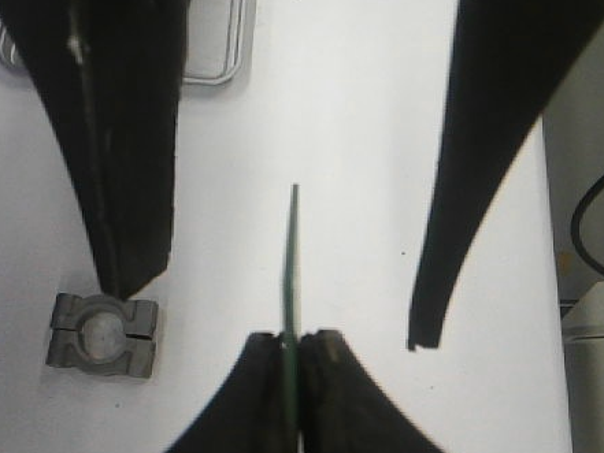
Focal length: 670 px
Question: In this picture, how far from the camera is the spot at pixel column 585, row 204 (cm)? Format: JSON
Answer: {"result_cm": 44.9}

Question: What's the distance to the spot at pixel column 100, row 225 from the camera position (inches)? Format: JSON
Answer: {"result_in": 5.1}

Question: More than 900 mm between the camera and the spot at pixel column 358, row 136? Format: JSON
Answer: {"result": false}

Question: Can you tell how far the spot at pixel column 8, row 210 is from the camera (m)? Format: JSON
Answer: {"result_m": 0.374}

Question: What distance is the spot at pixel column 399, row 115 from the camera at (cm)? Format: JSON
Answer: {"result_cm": 39.9}

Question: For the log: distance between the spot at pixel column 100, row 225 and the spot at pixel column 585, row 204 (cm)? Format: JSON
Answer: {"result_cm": 39.1}

